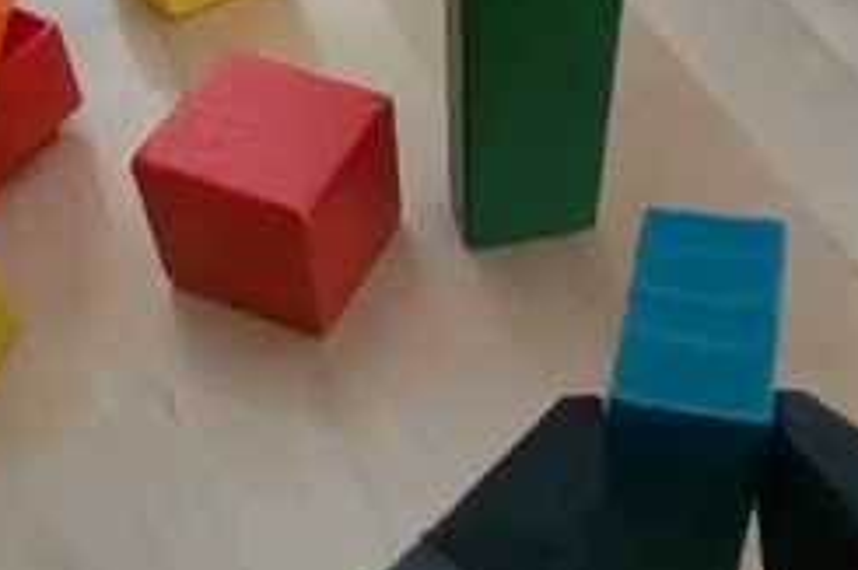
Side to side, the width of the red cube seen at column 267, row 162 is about 43 mm.
